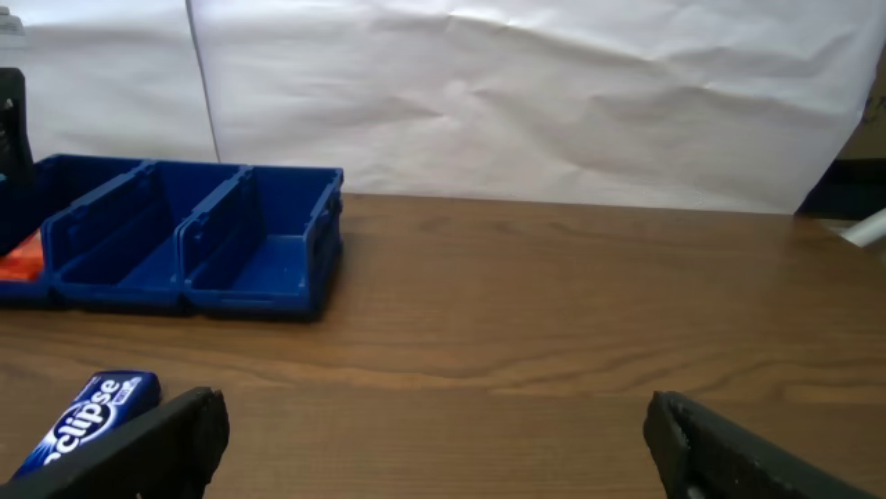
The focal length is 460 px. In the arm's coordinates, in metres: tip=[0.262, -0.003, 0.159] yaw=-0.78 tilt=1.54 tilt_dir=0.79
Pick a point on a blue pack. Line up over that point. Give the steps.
Blue pack: pixel (90, 408)
Spot straight below the gripper: below the image
Error right in the image ≈ -0.198 m
Error up in the image ≈ 0.106 m
Image right, in the arm's axes = (cos(yaw), sin(yaw)) = (cos(-0.78), sin(-0.78)) = (0.711, -0.703)
Image up, in the arm's axes = (-sin(yaw), cos(yaw)) = (0.703, 0.711)
Move = error right × image right + error up × image up = -0.198 × (0.711, -0.703) + 0.106 × (0.703, 0.711) = (-0.066, 0.215) m
Goal = tip + move = (0.262, -0.003) + (-0.066, 0.215) = (0.196, 0.212) m
Length of the move = √((-0.066)² + 0.215²) = 0.225 m
Already lined up (within 0.02 m)? 0.225 ≥ 0.02, so no
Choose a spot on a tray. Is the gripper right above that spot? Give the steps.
Tray: pixel (263, 228)
Spot straight below the gripper: below the image
Error right in the image ≈ -0.187 m
Error up in the image ≈ 0.357 m
Image right, in the arm's axes = (cos(yaw), sin(yaw)) = (cos(-0.78), sin(-0.78)) = (0.711, -0.703)
Image up, in the arm's axes = (-sin(yaw), cos(yaw)) = (0.703, 0.711)
Move = error right × image right + error up × image up = -0.187 × (0.711, -0.703) + 0.357 × (0.703, 0.711) = (0.118, 0.385) m
Goal = tip + move = (0.262, -0.003) + (0.118, 0.385) = (0.380, 0.382) m
Length of the move = √(0.118² + 0.385²) = 0.403 m
Lined up (within 0.02 m)? 0.403 ≥ 0.02, so no
